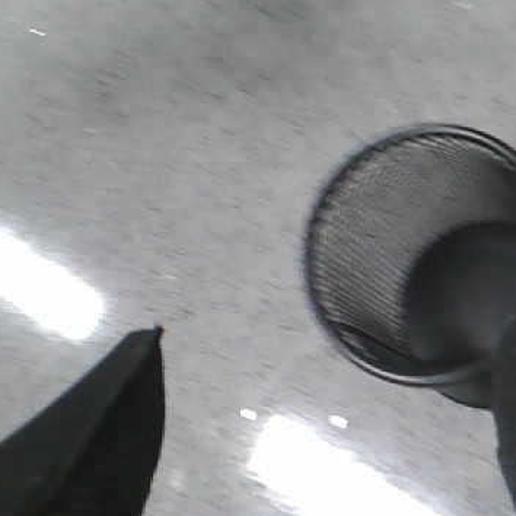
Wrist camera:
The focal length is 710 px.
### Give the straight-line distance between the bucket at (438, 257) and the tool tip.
The bucket at (438, 257) is 21.3cm away.

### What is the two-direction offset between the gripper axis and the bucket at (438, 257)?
It's 5.0cm to the right and 7.5cm down in the gripper's frame.

